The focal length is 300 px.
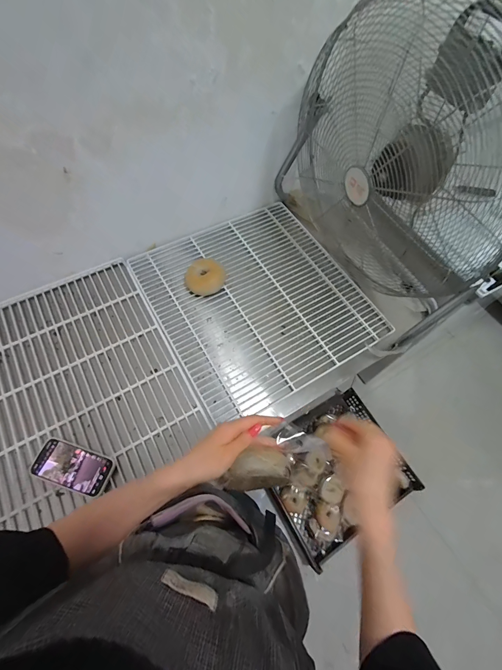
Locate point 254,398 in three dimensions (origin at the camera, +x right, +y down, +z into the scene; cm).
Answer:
(0.9, 14.8, 70.5)

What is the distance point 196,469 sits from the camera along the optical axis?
1.142ft

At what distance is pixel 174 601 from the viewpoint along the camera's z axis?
284mm

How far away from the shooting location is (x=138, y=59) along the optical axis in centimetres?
50.6

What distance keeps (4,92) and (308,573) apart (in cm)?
153.6

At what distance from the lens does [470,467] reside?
1.934 meters

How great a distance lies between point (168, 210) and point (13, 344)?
507mm

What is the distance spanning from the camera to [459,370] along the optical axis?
173.6 centimetres

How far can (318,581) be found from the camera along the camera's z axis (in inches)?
43.45

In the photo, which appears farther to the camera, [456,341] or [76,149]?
[456,341]

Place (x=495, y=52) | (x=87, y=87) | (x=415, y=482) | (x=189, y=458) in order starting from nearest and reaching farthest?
(x=189, y=458) < (x=495, y=52) < (x=87, y=87) < (x=415, y=482)

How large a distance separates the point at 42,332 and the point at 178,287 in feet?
1.125

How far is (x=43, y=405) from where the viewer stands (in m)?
0.667

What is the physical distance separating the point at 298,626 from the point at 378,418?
4.516 ft

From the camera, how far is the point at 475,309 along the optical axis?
1558 mm

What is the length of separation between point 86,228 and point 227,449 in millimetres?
661

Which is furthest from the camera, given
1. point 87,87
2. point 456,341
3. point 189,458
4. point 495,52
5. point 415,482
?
point 456,341

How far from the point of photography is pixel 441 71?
20.22 inches

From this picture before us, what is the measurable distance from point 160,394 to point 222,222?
541 millimetres

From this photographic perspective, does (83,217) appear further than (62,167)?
Yes

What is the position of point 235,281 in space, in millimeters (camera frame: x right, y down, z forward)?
(-43, -150, 838)

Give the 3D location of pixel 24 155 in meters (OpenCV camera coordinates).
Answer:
(-0.386, -0.307, 0.517)
